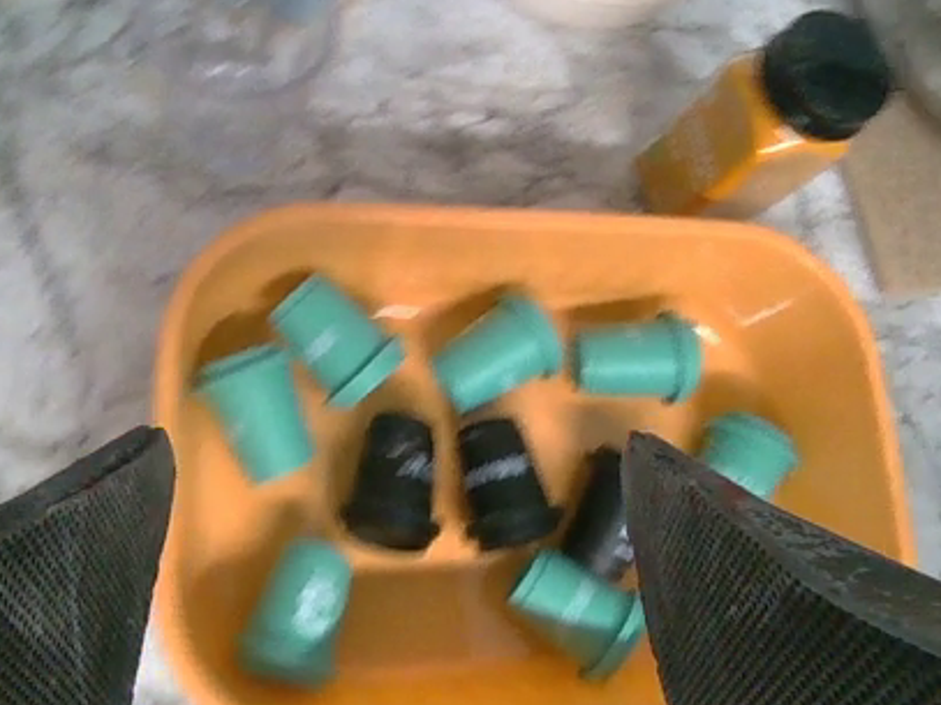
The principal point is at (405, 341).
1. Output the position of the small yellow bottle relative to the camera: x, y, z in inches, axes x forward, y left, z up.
(12.0, -5.0, 2.9)
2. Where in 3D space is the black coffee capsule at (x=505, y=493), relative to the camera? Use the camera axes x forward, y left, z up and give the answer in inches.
(12.0, -1.3, -2.0)
